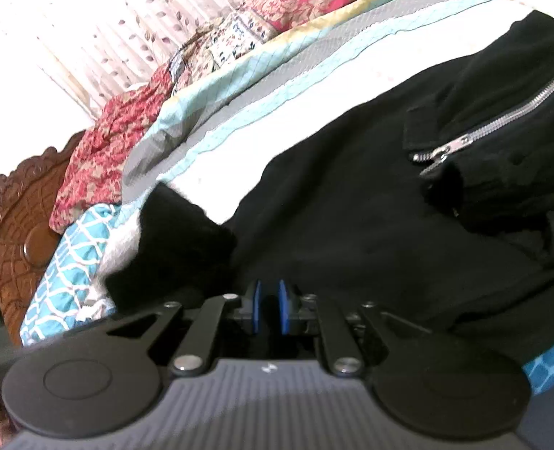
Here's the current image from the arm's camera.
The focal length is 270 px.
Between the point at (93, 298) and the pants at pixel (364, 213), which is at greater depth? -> The point at (93, 298).
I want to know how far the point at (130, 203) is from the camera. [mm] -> 773 millimetres.
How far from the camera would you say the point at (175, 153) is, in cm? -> 74.4 centimetres.
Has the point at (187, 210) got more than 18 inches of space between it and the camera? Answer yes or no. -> No.
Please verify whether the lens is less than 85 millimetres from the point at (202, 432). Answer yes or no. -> Yes.
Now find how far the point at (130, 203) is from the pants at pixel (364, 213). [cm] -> 80.0 centimetres.
